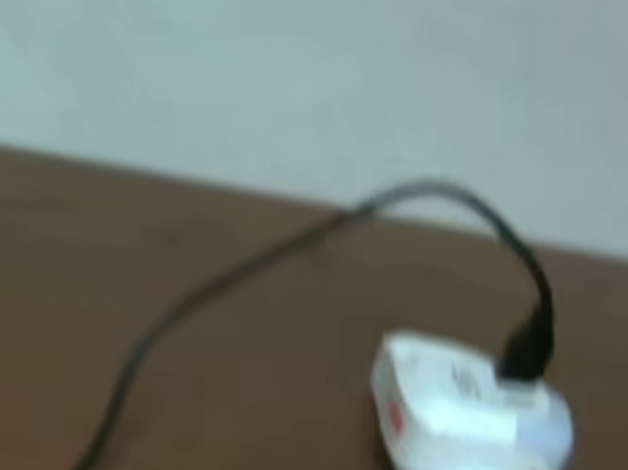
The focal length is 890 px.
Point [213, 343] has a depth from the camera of 448 mm.
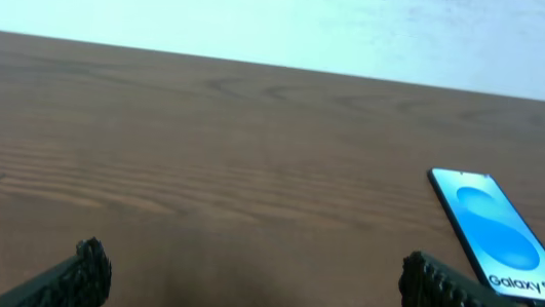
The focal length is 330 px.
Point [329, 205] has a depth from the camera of 323 mm.
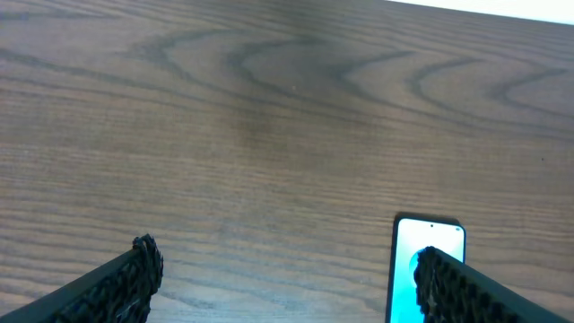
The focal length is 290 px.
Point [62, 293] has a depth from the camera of 64 mm.
